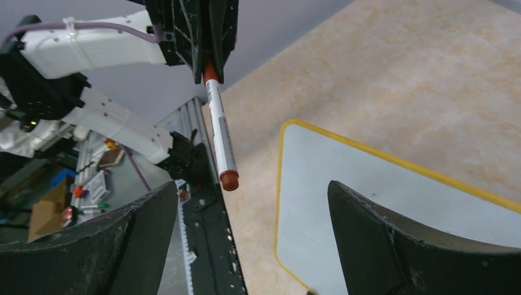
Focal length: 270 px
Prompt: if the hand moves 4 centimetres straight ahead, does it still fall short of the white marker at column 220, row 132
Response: No.

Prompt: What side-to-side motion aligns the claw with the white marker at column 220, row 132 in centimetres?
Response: left: 2.0

